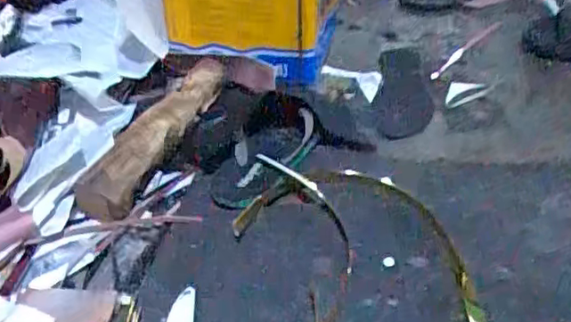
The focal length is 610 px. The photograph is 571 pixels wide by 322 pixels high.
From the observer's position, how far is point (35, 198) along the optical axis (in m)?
0.715

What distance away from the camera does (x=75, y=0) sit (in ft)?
3.664

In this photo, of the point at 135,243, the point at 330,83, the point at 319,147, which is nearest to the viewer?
the point at 135,243

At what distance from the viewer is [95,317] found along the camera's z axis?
2.045ft

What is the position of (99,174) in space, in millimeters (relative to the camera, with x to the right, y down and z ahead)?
(-228, 16, 744)

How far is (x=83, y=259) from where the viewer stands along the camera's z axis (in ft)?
2.287

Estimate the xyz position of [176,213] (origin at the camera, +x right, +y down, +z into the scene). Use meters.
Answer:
(-0.135, 0.065, 0.757)

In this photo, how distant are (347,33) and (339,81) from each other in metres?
0.206

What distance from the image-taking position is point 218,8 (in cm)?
103.7

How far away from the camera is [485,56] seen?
1.009 meters

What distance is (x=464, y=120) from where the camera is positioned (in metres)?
0.871

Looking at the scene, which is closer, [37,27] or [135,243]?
[135,243]

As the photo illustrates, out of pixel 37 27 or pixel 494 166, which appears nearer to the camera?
pixel 494 166

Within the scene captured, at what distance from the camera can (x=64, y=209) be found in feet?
2.404

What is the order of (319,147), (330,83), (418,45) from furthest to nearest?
(418,45), (330,83), (319,147)

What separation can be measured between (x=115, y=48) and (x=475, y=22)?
637 millimetres

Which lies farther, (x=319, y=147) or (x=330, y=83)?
(x=330, y=83)

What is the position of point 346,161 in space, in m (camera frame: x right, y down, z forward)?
(0.083, 0.001, 0.812)

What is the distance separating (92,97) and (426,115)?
0.470 metres

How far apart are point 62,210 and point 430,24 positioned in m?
0.706

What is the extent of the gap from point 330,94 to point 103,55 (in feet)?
1.359

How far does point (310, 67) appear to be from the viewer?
0.981 meters

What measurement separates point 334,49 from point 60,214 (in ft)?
1.968
